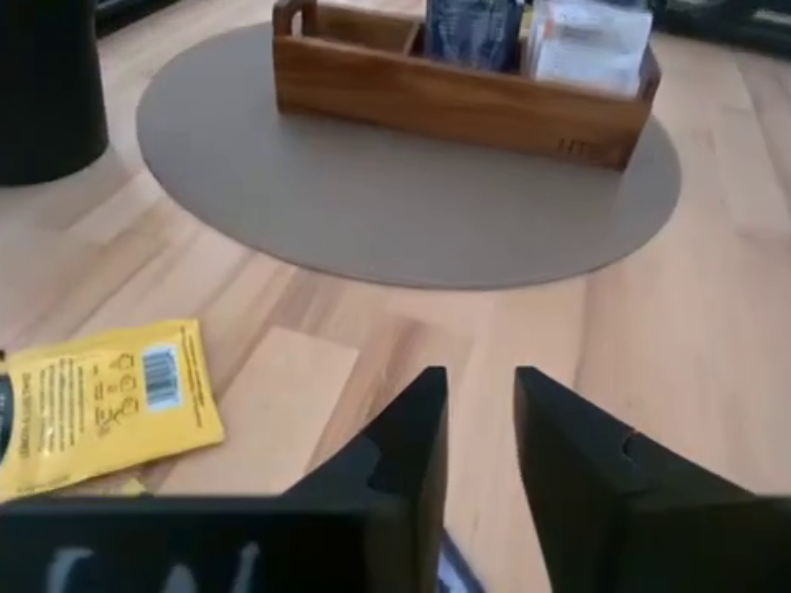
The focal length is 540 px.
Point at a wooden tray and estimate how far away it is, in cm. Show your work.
Location: (351, 68)
Edge pixels: (275, 57), (650, 111)
Size in pixels = sqrt((650 - 275)^2 + (111 - 57)^2) = 379 px
True size ≈ 23.8 cm
Depth = focal length * true size / size in pixels = 540 * 23.8 / 379 = 33.9 cm
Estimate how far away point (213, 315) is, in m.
0.231
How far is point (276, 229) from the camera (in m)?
0.275
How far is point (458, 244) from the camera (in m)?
0.286
